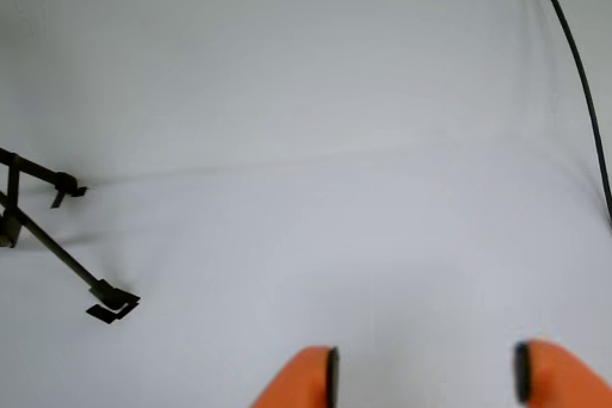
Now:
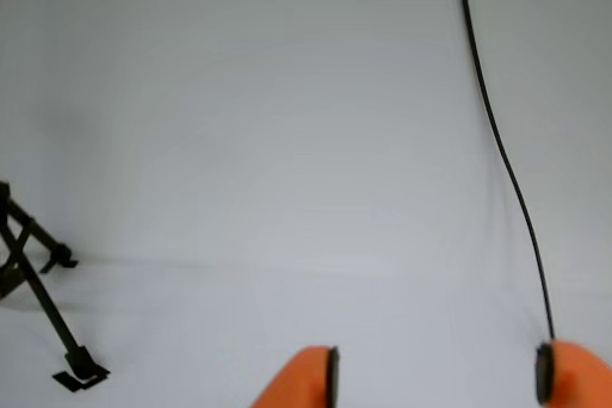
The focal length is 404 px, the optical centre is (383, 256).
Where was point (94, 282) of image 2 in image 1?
[106, 207]
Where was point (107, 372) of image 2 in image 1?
[137, 298]
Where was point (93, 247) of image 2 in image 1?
[98, 169]
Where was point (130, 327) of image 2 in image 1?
[150, 248]
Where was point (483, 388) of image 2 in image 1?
[527, 257]
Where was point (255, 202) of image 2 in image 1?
[245, 87]
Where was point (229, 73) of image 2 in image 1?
out of view
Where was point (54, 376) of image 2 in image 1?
[87, 310]
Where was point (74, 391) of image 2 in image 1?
[109, 322]
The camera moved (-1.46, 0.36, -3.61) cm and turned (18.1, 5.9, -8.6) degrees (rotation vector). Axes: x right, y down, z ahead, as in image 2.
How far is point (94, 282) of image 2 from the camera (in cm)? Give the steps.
In image 1: (106, 207)
Lens distortion: small
With the camera's turn undone = (106, 207) rotated by (-18.1, -5.9, 8.6) degrees = (43, 289)
Disparity in x = 43 - 94 = -51 px
Pixels from centre = 43 - 383 = -340 px
Depth = (focal length * move right - pixels from centre * move ahead) / disparity = (404 * (-1.46) - (-340) * (-3.61)) / (-51) = (-589.84 - 1227.4) / (-51) = -1817.24 / (-51) = 35.6 cm
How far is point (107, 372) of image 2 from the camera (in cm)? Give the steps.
In image 1: (137, 298)
Lens distortion: small
With the camera's turn undone = (137, 298) rotated by (-18.1, -5.9, 8.6) degrees = (39, 396)
Disparity in x = 39 - 107 = -68 px
Pixels from centre = 39 - 383 = -344 px
Depth = (focal length * move right - pixels from centre * move ahead) / disparity = (404 * (-1.46) - (-344) * (-3.61)) / (-68) = (-589.84 - 1241.84) / (-68) = -1831.68 / (-68) = 26.9 cm
